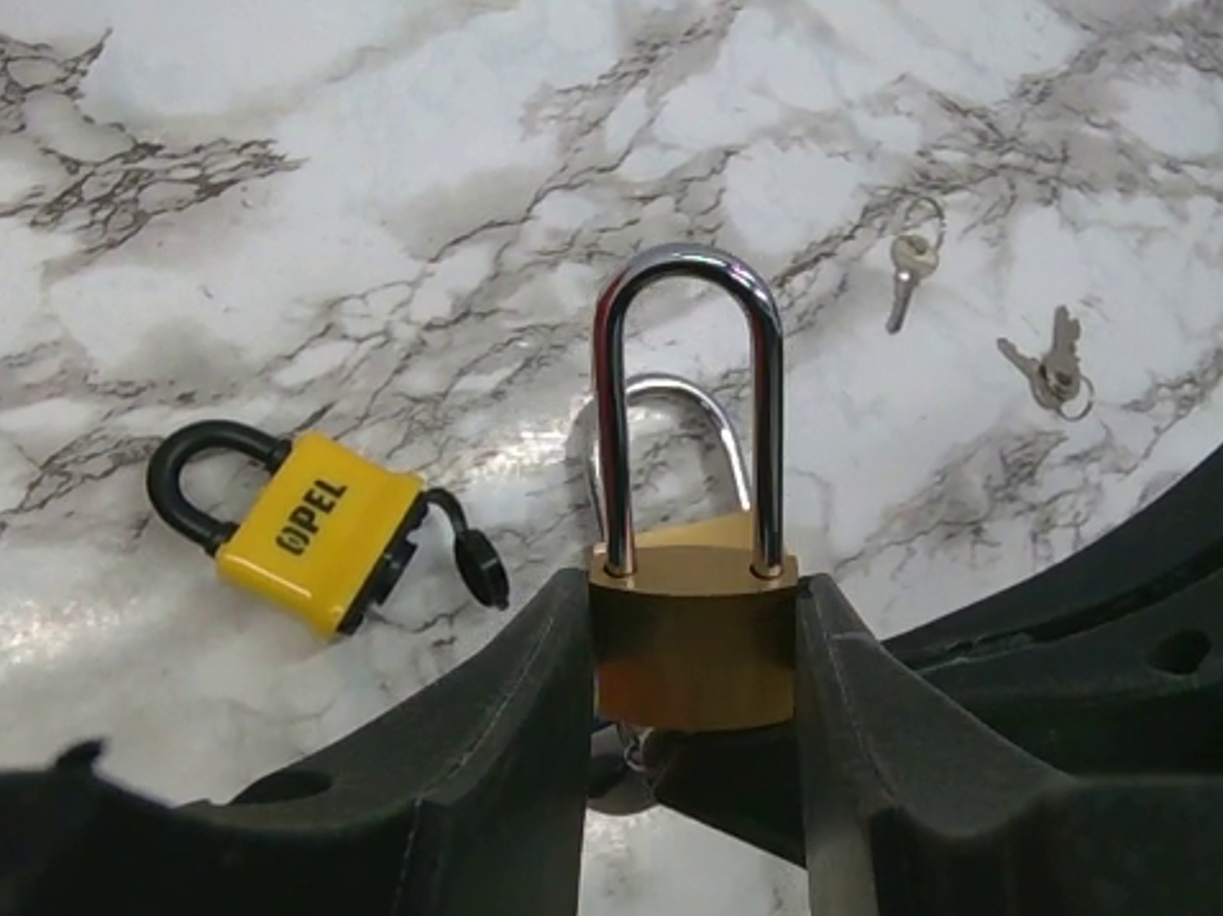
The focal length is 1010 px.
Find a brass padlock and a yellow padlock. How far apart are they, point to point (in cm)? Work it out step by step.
Brass padlock: pixel (694, 646), depth: about 14.1 cm
Yellow padlock: pixel (318, 530), depth: about 25.5 cm
Difference across the image: about 10.1 cm
Depth difference = 25.5 - 14.1 = 11.4 cm
Distance = sqrt(difference across the image^2 + depth difference^2) = sqrt(10.1^2 + 11.4^2) = 15.2 cm
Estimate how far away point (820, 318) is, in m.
0.374
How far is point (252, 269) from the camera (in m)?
0.284
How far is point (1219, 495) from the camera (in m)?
0.164
